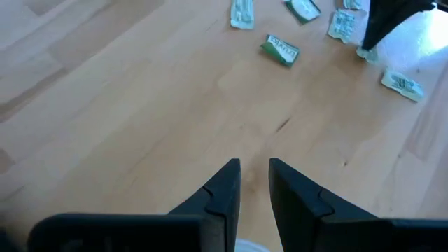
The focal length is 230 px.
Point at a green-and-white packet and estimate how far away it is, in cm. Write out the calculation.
Location: (394, 80)
Edges: (384, 75), (423, 96)
Apparent span = sqrt((423 - 384)**2 + (96 - 75)**2) = 44 px
Physical span ~ 6.3 cm
Depth = focal length * physical span / apparent span = 230 * 6.3 / 44 = 32.9 cm
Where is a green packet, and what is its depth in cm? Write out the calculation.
Location: (285, 52)
Edges: (264, 42), (296, 59)
Apparent span = sqrt((296 - 264)**2 + (59 - 42)**2) = 36 px
Physical span ~ 5.1 cm
Depth = focal length * physical span / apparent span = 230 * 5.1 / 36 = 32.6 cm
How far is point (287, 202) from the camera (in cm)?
7.7
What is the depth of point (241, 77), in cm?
29.7
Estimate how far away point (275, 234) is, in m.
0.241
